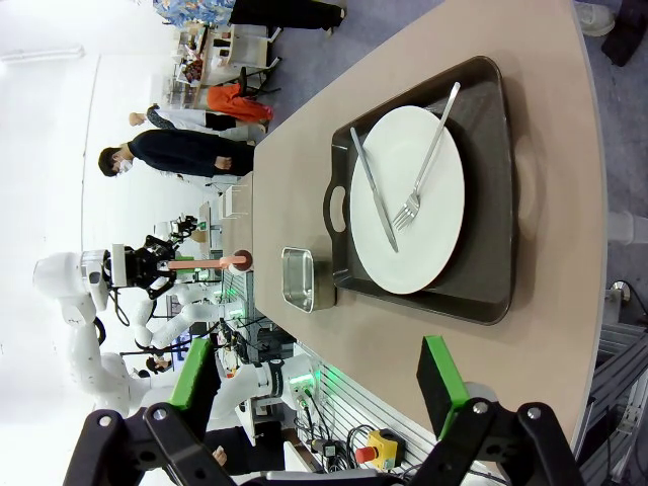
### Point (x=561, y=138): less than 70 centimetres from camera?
yes

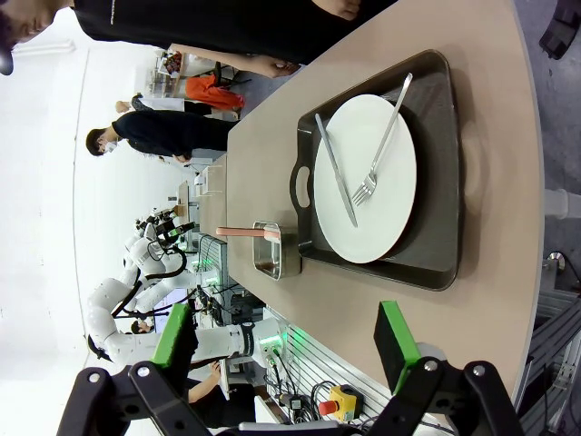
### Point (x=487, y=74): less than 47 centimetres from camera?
yes

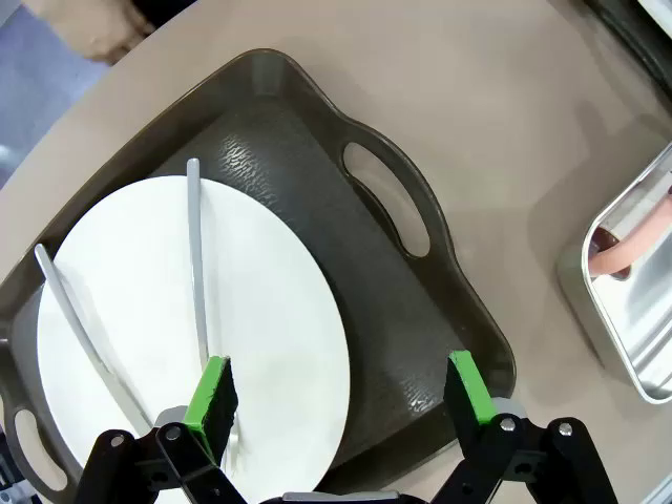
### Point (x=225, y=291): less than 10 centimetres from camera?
no

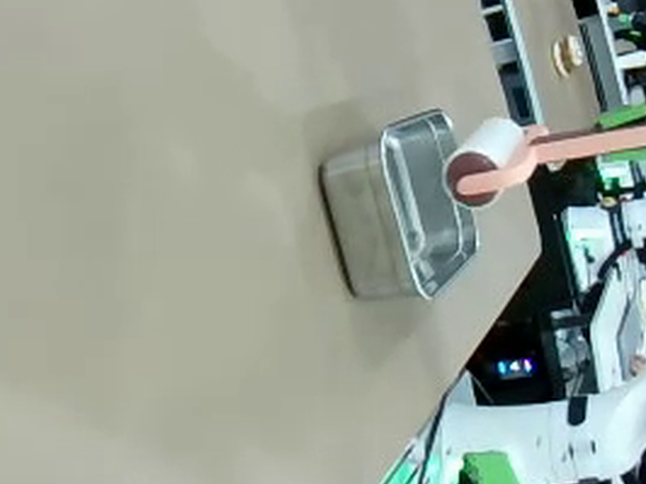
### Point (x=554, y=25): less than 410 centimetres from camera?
yes

